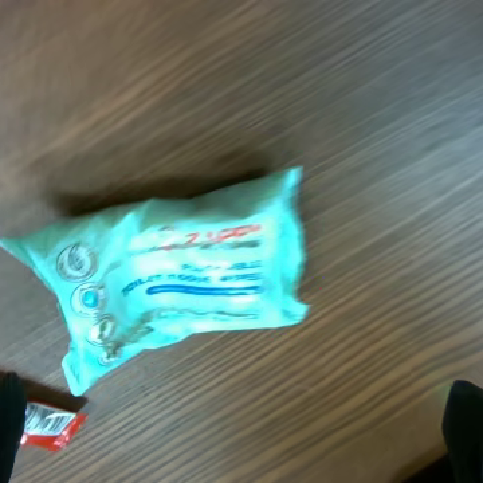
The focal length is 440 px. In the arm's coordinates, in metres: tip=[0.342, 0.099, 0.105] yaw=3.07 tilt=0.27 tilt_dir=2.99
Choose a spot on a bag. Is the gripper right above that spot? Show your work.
Bag: at (163, 270)
Where the gripper would land: (176, 233)
Gap right in the image ≈ -0.006 m
Gap up in the image ≈ -0.018 m
Image right, in the arm's axes = (cos(yaw), sin(yaw)) = (cos(3.07), sin(3.07)) = (-0.997, 0.072)
Image up, in the arm's axes = (-sin(yaw), cos(yaw)) = (-0.072, -0.997)
Move = gap right · image right + gap up · image up = -0.006 · (-0.997, 0.072) + (-0.018) · (-0.072, -0.997) = (0.007, 0.018) m
Goal = tip + move = (0.342, 0.099) + (0.007, 0.018) = (0.349, 0.117) m
Length of the move = √(0.007² + 0.018²) = 0.019 m
Lined up (within 0.02 m)? 0.019 < 0.02, so yes
